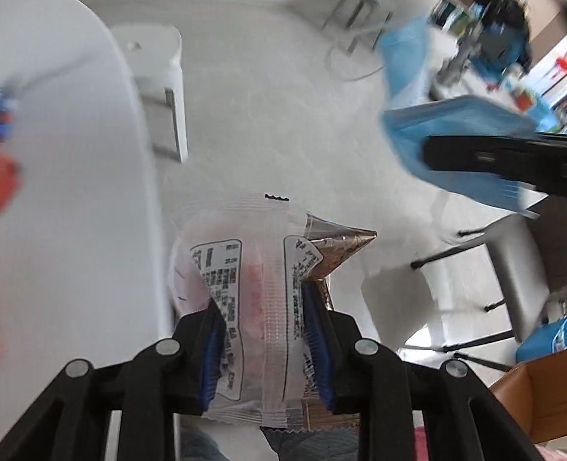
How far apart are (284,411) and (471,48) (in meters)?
2.144

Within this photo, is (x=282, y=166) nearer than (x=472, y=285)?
Yes

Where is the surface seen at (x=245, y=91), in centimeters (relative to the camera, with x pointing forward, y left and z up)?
(126.1, 16.8, 63.6)

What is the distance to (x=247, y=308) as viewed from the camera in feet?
0.336

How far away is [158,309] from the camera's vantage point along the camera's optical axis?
0.183 meters

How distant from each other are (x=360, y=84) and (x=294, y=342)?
1.774 meters

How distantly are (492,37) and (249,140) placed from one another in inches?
62.40

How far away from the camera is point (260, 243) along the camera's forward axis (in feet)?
0.381

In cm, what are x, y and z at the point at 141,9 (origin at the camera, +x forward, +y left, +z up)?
(128.1, 82.7, 132.3)

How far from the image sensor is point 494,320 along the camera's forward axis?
1.349 m

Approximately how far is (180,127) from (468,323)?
154.5 cm

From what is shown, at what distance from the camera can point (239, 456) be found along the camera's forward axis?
0.767 metres

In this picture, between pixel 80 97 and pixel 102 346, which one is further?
pixel 80 97

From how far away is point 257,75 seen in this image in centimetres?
132.2

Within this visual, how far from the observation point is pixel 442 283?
127.4 centimetres

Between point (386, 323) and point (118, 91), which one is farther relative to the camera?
point (386, 323)

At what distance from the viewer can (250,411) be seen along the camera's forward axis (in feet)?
0.316

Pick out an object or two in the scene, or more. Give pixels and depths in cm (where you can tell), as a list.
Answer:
- brown foil wrapper [337, 244]: 14.7 cm
- clear snack wrapper [243, 274]
- white table [74, 177]: 18.7 cm
